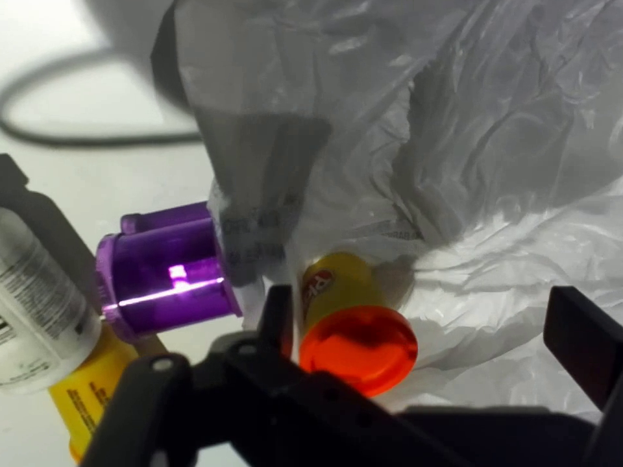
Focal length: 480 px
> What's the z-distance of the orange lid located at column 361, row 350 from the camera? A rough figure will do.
Looks like 20 centimeters.
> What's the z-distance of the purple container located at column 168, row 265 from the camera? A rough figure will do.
Looks like 19 centimeters.
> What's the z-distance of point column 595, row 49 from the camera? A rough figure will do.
Looks like 20 centimeters.
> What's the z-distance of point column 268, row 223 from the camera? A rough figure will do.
Looks like 21 centimeters.
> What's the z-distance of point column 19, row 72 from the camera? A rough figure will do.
Looks like 18 centimeters.
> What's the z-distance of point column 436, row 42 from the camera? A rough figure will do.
Looks like 19 centimeters.
